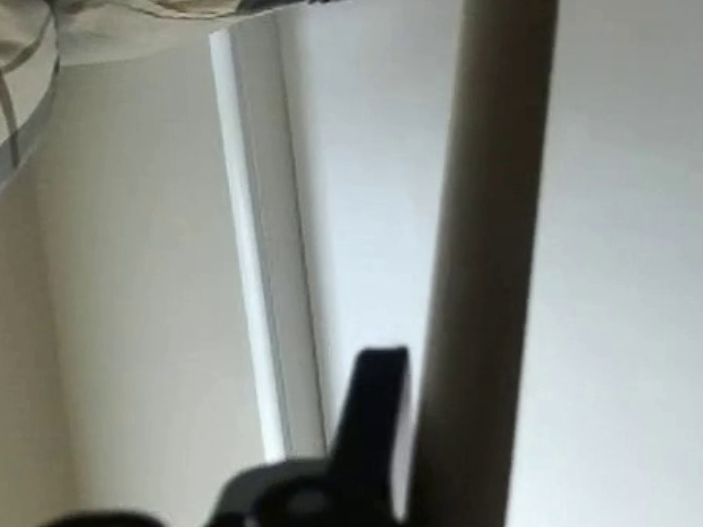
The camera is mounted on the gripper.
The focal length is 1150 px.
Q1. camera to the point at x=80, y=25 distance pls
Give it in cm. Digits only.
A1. 112.1

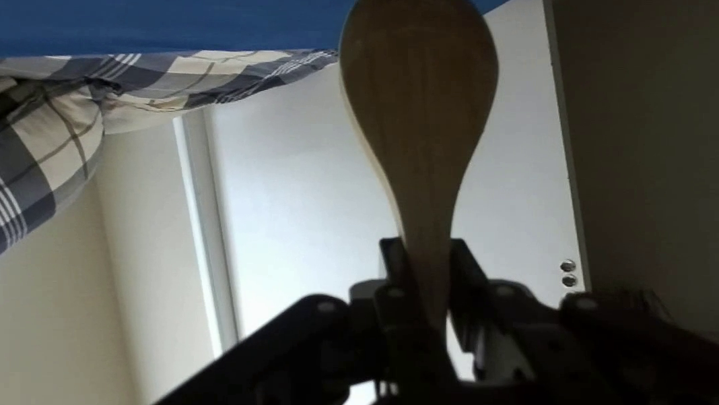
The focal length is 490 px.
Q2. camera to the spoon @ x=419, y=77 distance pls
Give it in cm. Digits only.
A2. 16.2

